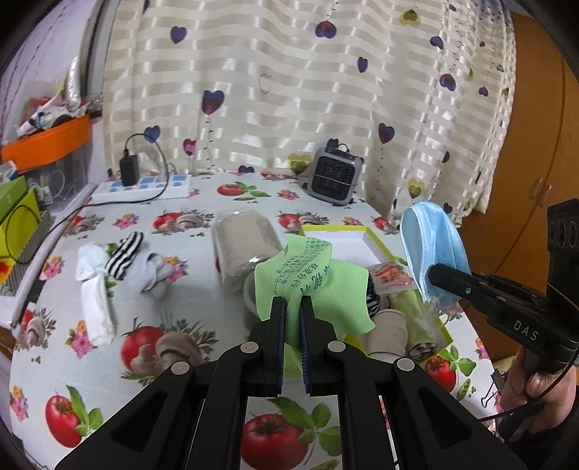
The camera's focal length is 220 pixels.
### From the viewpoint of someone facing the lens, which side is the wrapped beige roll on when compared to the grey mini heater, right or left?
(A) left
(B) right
B

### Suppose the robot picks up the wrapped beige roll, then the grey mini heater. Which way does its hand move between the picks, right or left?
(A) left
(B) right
B

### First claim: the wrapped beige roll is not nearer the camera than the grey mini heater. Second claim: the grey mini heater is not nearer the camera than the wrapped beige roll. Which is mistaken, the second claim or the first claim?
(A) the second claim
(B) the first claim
B

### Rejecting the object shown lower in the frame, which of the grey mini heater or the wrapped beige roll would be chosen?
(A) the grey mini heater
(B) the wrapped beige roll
A

